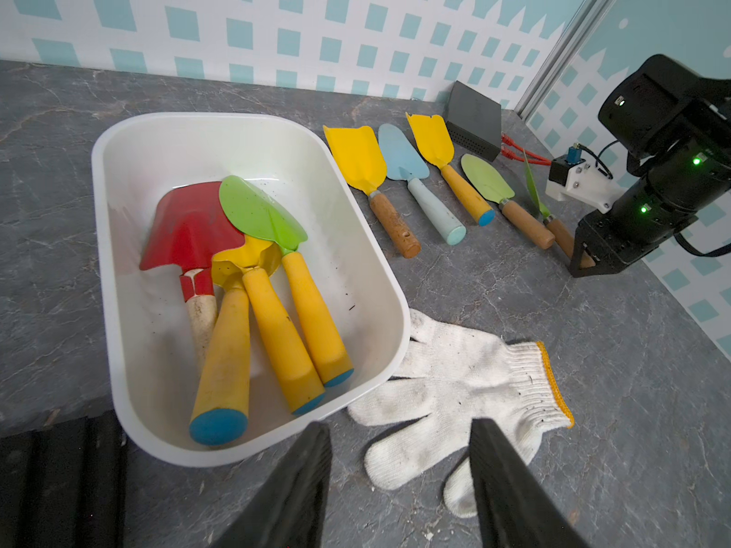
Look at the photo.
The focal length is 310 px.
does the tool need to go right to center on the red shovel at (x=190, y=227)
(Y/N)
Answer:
N
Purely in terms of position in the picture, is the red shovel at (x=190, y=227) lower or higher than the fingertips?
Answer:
higher
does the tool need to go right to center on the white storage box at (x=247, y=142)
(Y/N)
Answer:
N
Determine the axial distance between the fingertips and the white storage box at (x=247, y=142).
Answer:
9.2 inches
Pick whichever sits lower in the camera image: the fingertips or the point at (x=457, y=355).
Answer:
the fingertips
